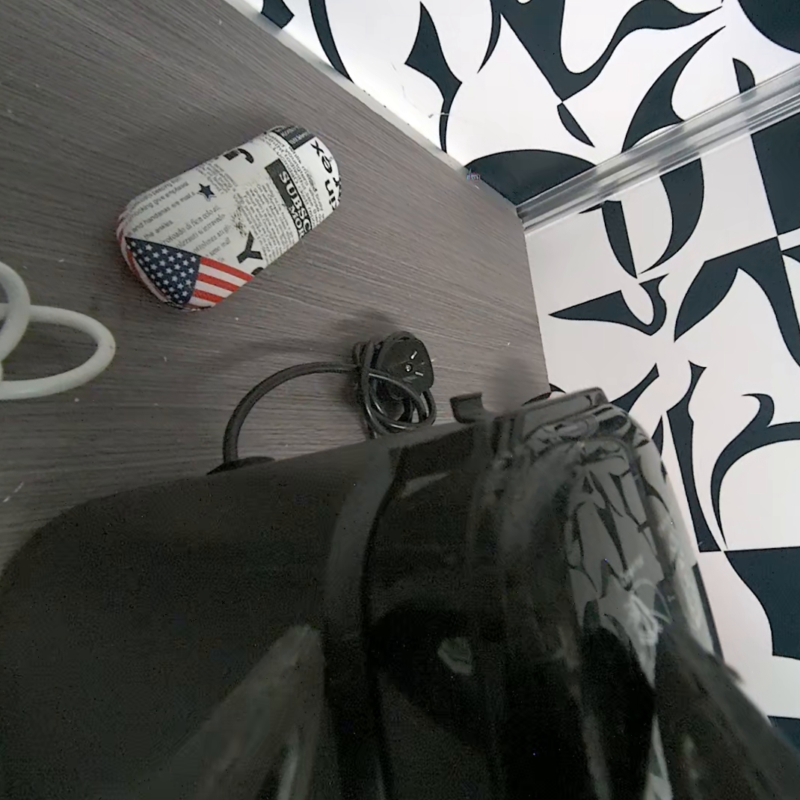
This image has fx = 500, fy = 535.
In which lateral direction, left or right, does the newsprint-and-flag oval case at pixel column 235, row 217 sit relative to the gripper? Left
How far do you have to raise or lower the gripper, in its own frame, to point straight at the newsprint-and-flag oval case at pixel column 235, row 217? 3.6 cm up
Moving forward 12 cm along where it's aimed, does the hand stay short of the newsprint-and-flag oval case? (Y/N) Y
